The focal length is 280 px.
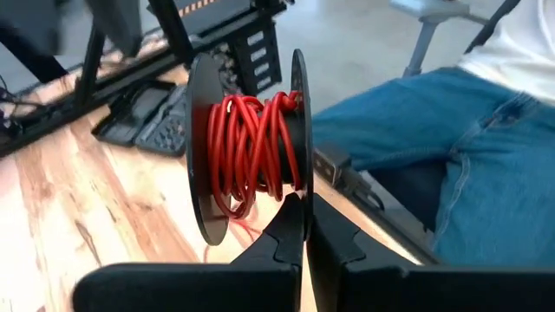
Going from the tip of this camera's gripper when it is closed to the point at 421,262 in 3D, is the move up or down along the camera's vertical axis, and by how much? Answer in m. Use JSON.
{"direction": "down", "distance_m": 0.098}

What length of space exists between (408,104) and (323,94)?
0.998 m

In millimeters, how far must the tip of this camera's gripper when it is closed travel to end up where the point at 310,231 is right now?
21

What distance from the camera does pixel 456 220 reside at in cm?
46.0

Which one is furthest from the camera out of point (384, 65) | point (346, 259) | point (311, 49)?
point (311, 49)

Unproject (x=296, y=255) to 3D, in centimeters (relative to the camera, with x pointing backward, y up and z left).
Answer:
(-6.1, -2.1, -0.4)

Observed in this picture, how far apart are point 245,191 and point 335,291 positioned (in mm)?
56

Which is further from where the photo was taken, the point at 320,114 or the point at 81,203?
the point at 320,114

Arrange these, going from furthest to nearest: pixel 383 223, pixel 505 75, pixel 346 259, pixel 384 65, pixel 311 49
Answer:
1. pixel 311 49
2. pixel 384 65
3. pixel 505 75
4. pixel 383 223
5. pixel 346 259

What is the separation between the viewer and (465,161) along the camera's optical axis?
564 mm

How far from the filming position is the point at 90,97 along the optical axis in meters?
0.548

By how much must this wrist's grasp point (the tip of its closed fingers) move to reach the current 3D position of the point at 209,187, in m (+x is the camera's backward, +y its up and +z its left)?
(-0.001, 0.008, 0.038)

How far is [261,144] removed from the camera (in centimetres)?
10.6

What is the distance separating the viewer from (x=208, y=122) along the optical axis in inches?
4.44

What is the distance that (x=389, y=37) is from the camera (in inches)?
72.35

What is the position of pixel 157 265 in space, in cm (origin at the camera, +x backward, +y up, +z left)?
(-3.5, -1.3, 1.5)

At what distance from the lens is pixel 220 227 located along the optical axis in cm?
11.8

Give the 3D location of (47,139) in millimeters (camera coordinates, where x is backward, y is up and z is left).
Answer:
(-522, 37, 438)

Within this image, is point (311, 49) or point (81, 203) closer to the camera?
point (81, 203)

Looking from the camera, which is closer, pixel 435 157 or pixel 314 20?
pixel 435 157

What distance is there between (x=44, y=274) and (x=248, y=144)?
16.35 inches

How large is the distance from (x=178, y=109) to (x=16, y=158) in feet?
1.015

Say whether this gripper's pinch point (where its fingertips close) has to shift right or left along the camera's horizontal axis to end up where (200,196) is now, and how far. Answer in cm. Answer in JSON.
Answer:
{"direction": "left", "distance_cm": 3.9}

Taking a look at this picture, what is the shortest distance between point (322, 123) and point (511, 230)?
0.393 meters

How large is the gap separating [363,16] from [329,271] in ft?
7.648

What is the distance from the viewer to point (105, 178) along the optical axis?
446 millimetres

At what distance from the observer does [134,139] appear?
0.472 metres
